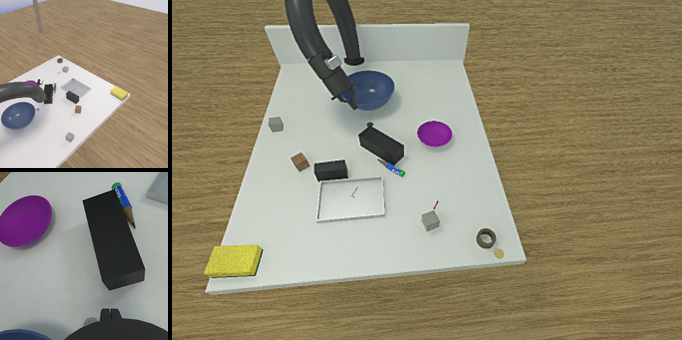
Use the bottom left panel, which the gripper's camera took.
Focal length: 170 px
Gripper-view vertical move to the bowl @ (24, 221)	Up
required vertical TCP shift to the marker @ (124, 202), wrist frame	Up 11.9 cm
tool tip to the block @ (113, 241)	10.5 cm
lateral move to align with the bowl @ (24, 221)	Left 15.8 cm
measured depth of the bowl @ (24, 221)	33.5 cm
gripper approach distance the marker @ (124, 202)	15.8 cm
